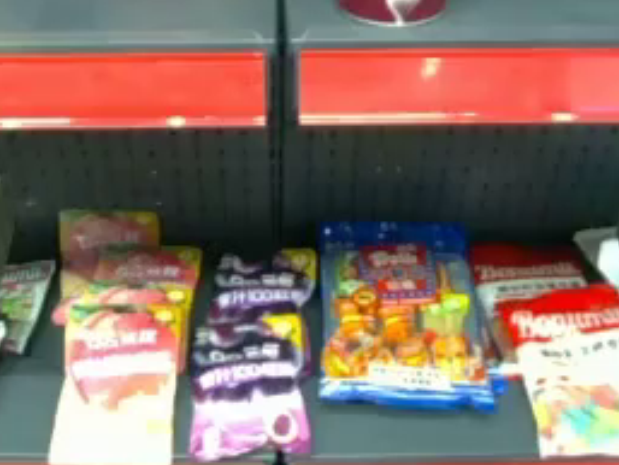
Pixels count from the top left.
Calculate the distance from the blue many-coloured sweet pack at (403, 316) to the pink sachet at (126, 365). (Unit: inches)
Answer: The distance of the blue many-coloured sweet pack at (403, 316) from the pink sachet at (126, 365) is about 10.7in.
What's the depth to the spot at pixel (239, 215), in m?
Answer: The camera sees the spot at pixel (239, 215) at a depth of 0.878m.
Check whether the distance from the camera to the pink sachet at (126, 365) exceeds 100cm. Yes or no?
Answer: No
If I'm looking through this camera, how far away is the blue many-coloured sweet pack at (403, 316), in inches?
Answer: The blue many-coloured sweet pack at (403, 316) is at a depth of 30.7in.
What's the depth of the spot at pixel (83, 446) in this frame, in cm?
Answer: The spot at pixel (83, 446) is at a depth of 68.3cm.
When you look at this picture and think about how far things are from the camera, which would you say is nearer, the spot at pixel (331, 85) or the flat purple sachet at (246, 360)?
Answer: Looking at the spot at pixel (331, 85) and the flat purple sachet at (246, 360), what sits nearer the lens is the spot at pixel (331, 85).
